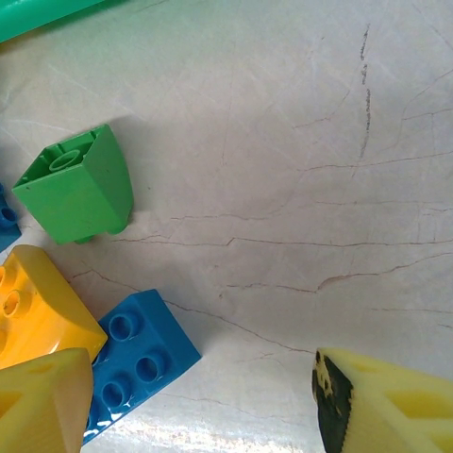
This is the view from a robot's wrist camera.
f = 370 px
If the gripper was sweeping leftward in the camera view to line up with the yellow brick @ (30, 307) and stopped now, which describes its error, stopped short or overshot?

stopped short

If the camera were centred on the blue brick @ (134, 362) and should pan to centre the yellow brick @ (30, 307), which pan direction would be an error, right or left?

right

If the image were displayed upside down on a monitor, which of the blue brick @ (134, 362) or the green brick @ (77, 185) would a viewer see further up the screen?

the blue brick

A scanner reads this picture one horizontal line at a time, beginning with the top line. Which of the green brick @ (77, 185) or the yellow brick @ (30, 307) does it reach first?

the green brick

